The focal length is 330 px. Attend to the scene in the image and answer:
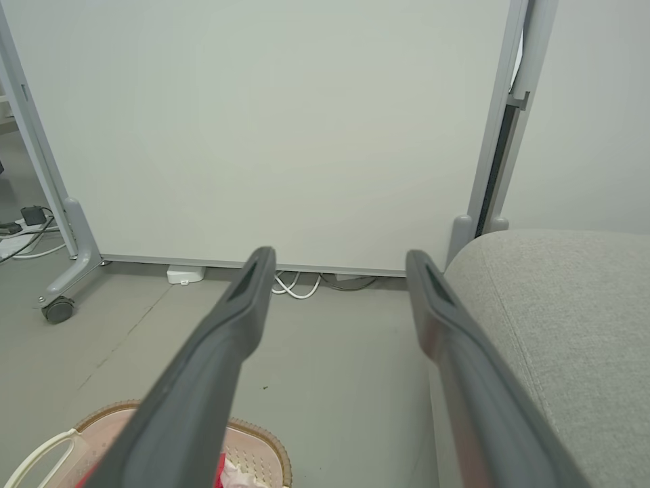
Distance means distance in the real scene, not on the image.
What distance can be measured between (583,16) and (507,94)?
0.16 metres

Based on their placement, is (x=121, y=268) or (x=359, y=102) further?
(x=121, y=268)

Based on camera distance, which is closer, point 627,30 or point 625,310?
point 625,310

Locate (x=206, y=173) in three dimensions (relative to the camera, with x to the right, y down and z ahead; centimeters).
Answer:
(-26.8, -15.8, 76.2)

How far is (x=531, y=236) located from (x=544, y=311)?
0.16m

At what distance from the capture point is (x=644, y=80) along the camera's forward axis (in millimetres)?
540

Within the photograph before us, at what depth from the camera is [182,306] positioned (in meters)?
0.85

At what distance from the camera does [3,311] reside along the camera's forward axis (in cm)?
85.1

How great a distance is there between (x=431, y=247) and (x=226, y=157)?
510 mm

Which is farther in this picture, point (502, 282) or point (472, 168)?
point (472, 168)

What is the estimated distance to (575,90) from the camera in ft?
1.87

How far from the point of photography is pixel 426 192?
714 mm

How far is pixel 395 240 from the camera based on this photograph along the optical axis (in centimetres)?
78.4

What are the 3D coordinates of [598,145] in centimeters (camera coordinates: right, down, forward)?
(53.7, -19.4, 61.0)

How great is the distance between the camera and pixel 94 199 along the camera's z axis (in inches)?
33.05

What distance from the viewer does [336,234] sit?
797 millimetres

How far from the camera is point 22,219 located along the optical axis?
4.066 feet

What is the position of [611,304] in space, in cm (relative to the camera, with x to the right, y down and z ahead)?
(27.0, 5.7, 29.2)

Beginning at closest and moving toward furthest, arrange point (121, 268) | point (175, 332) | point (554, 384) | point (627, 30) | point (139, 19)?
point (554, 384), point (627, 30), point (139, 19), point (175, 332), point (121, 268)

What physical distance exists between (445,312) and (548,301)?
310 millimetres

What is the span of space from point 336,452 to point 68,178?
0.86 m

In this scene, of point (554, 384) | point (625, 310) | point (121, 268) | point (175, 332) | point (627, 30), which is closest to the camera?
point (554, 384)

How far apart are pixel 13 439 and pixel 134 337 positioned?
0.26m
